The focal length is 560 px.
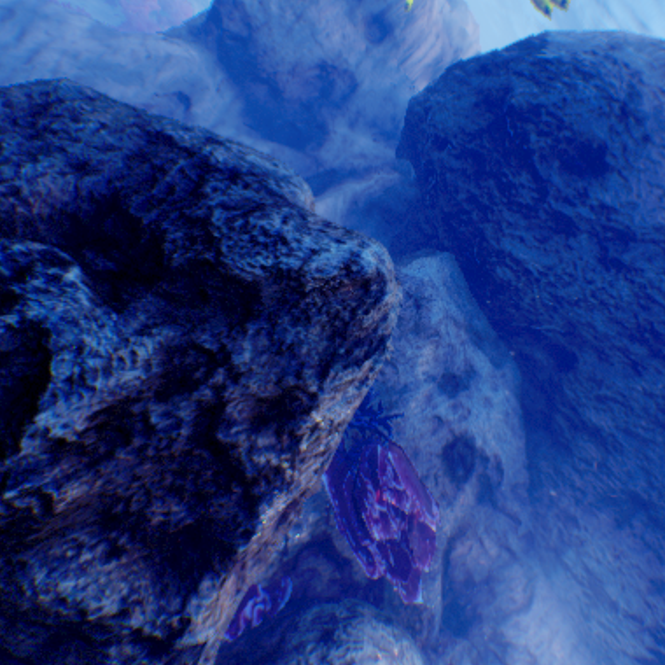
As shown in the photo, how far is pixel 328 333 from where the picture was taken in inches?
104

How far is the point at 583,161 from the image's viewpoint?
5901 millimetres

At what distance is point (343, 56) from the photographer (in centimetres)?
924

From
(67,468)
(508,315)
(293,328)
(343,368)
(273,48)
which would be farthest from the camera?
(273,48)

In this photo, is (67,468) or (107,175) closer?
(67,468)

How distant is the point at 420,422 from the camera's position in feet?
19.9

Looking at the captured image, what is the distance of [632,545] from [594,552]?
430 mm

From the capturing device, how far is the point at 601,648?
236 inches

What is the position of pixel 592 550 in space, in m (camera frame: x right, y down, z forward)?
(2.99, 2.47, 6.27)

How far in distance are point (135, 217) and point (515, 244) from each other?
468 cm

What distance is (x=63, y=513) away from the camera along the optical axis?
7.68 feet

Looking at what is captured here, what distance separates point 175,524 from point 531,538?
5.17 m

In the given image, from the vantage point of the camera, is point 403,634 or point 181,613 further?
point 403,634

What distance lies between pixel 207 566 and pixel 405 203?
248 inches

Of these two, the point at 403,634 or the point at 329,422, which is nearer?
the point at 329,422

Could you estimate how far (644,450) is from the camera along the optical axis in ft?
19.9

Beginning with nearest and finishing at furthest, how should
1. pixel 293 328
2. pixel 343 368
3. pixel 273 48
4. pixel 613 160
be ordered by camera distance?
pixel 293 328, pixel 343 368, pixel 613 160, pixel 273 48

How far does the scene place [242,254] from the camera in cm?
243

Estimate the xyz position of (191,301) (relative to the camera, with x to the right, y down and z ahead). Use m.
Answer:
(-0.58, -0.14, 2.49)

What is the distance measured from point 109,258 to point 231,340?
2.18 feet

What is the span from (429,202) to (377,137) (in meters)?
2.59

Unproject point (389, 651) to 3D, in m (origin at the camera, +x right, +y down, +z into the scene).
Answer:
(0.48, 2.48, 4.59)

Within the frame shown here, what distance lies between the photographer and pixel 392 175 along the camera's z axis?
796 centimetres
